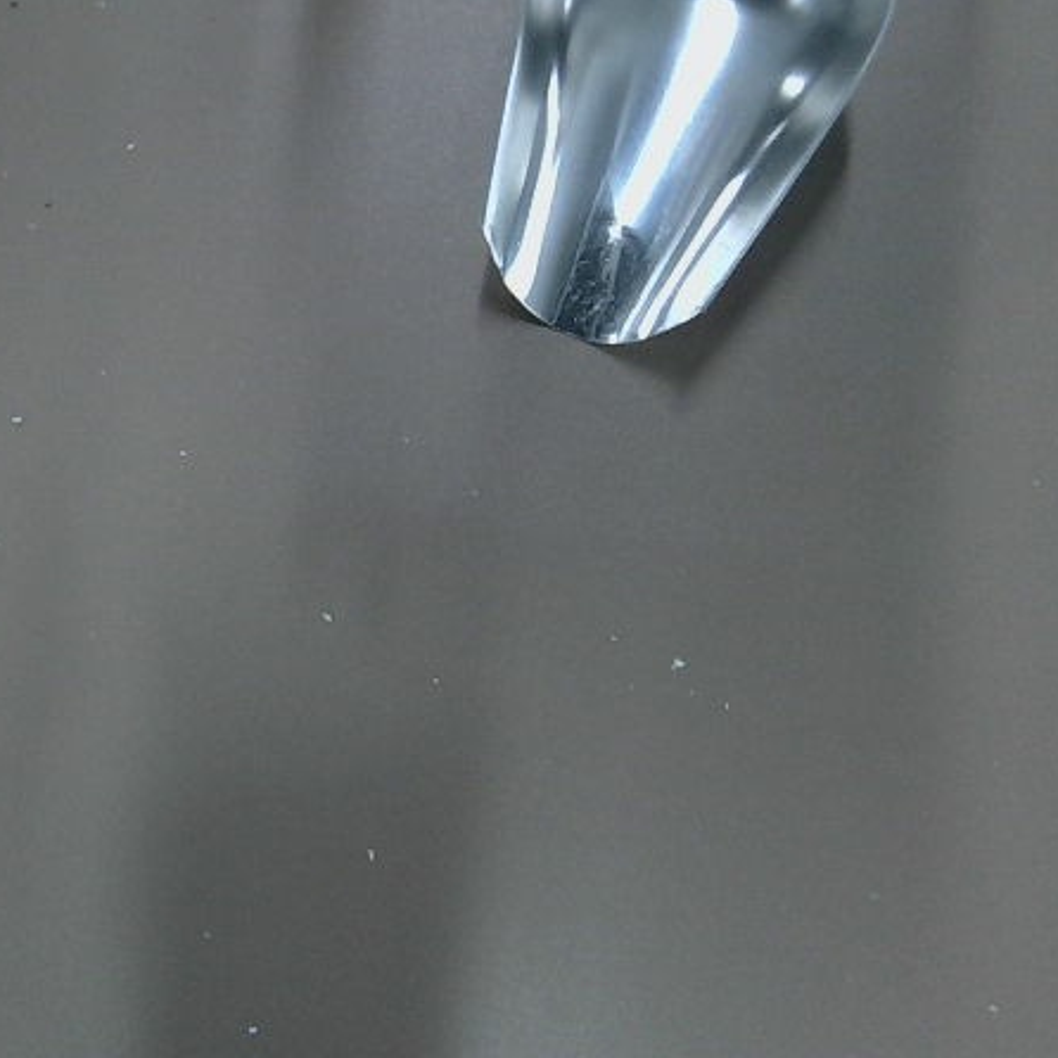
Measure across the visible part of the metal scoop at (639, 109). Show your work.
Actual span ≈ 8.8 cm
Edge pixels: (507, 82), (816, 146)
Apparent span = sqrt((816 - 507)^2 + (146 - 82)^2) = 316 px
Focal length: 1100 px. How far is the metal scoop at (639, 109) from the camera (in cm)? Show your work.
Distance = focal length * actual span / apparent span = 1100 * 8.8 / 316 = 30.6 cm
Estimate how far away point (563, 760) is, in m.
0.317
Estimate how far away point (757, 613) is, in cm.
31.6
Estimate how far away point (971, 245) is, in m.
0.322
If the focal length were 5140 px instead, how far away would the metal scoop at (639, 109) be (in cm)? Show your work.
Distance = focal length * actual span / apparent span = 5140 * 8.8 / 316 = 143.1 cm
